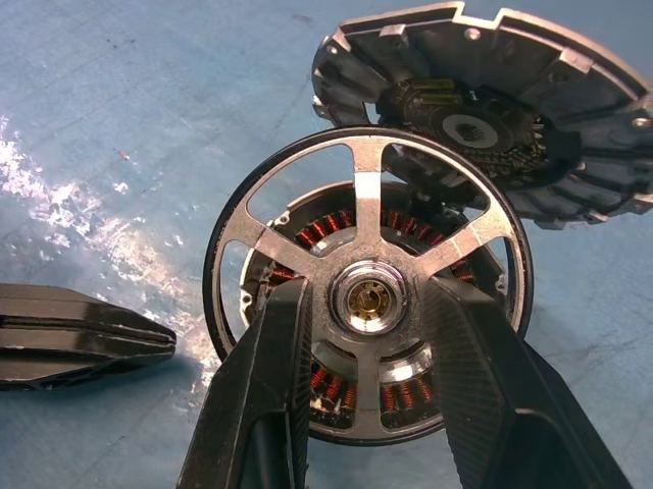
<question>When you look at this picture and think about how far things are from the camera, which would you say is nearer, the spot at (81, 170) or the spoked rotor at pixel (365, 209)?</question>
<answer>It's the spoked rotor at pixel (365, 209).</answer>
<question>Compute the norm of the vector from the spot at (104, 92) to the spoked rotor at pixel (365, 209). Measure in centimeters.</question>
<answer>My estimate is 20.6 cm.</answer>
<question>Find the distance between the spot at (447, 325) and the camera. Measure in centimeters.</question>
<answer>8.1 cm from the camera.</answer>
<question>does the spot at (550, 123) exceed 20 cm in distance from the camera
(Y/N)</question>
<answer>N</answer>
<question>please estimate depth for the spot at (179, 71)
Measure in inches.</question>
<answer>It's about 9.5 in away.</answer>
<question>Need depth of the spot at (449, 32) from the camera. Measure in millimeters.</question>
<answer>80 mm or so.</answer>
